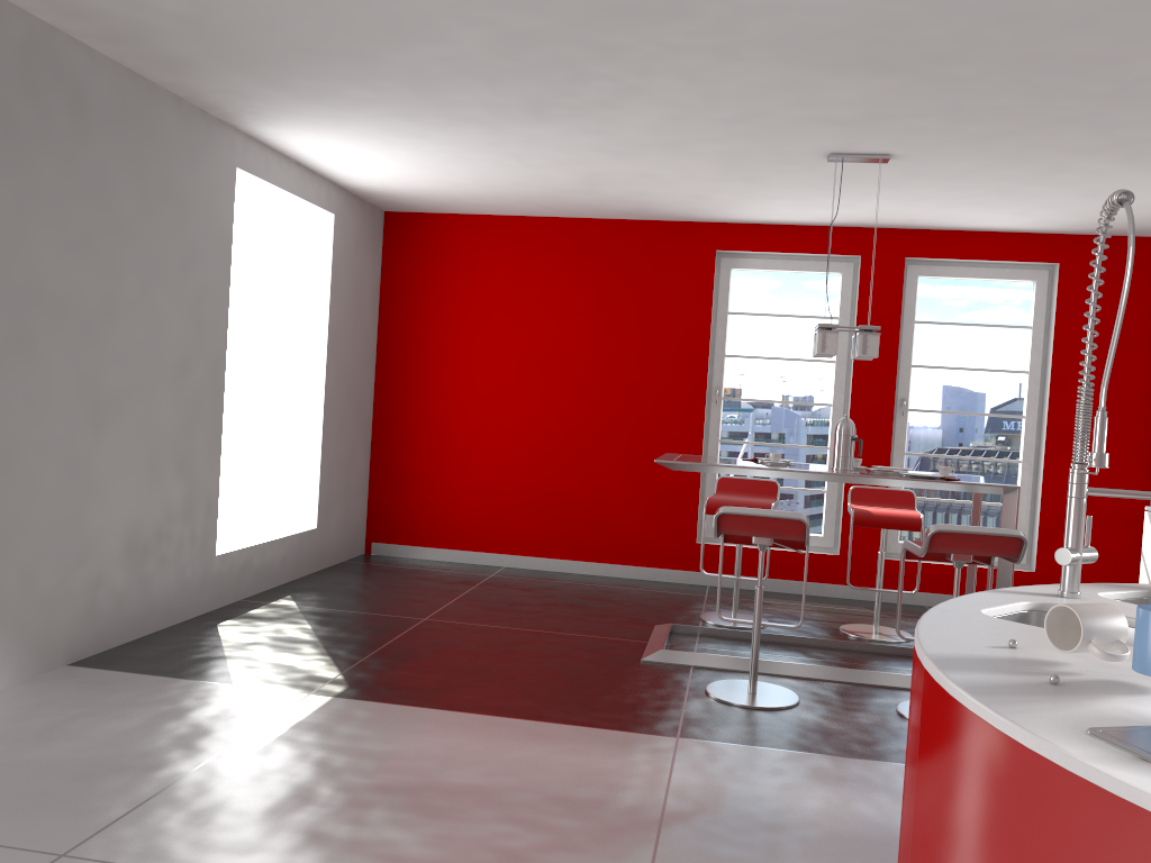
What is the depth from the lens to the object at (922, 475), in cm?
481.2
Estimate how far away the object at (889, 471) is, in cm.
505.9
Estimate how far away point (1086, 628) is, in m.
1.602
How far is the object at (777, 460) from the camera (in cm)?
542.9
